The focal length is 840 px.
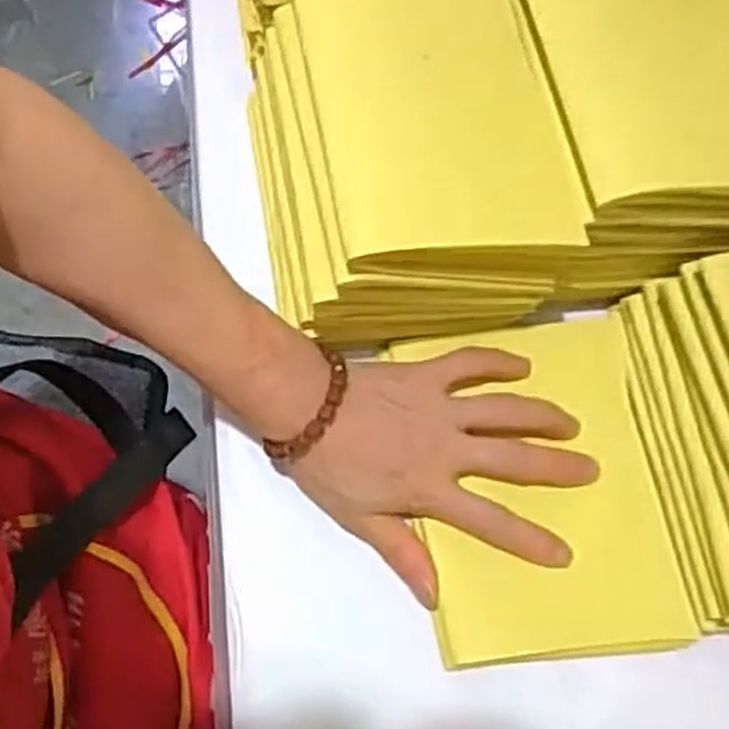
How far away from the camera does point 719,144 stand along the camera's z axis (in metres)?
0.513

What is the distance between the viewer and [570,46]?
49.9 cm

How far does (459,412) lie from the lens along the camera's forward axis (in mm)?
432

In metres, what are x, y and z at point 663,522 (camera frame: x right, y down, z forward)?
(0.137, 0.075, 0.455)

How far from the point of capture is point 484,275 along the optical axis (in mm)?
408

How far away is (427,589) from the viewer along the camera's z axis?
1.392ft

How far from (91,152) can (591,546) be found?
30.5cm

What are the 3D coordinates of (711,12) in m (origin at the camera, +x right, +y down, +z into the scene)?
(0.170, -0.181, 0.481)

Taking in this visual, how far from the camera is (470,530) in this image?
0.431m

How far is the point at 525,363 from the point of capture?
1.532 feet

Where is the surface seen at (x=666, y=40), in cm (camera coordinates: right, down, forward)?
(15.3, -17.2, 49.2)

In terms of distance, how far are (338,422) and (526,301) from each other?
0.109 metres

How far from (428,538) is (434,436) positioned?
0.054 metres

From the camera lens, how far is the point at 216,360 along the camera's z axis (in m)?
0.377

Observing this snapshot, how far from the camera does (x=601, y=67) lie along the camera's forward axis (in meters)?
0.504
